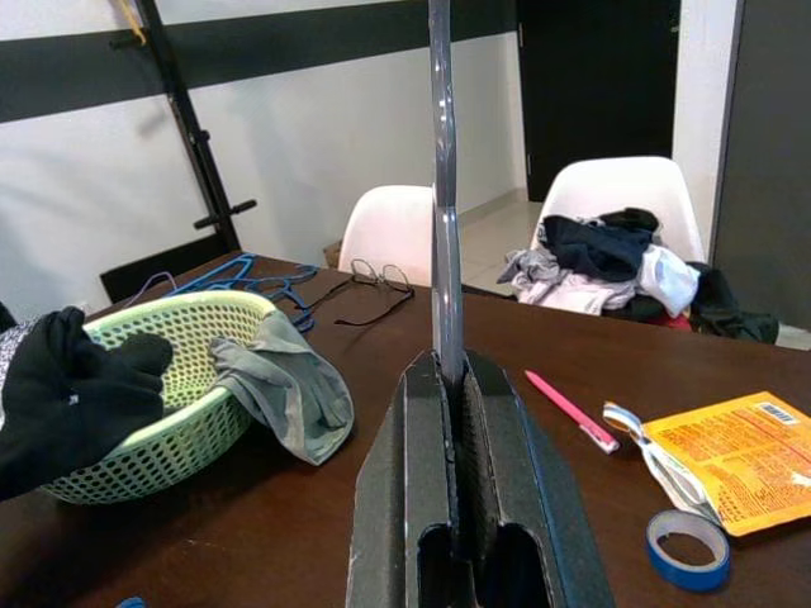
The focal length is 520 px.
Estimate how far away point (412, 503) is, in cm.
6.8
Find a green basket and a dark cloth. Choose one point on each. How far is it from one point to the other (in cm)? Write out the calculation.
Green basket: at (167, 450), depth: about 43.7 cm
Dark cloth: at (601, 252), depth: about 90.7 cm
Gap across the image: about 59.4 cm
Depth gap = 90.7 - 43.7 = 47.0 cm
Distance = sqrt(gap across the image^2 + depth gap^2) = sqrt(59.4^2 + 47.0^2) = 75.7 cm
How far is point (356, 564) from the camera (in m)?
0.065
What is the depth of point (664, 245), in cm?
102.7
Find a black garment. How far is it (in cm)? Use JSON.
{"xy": [74, 398], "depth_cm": 40.9}
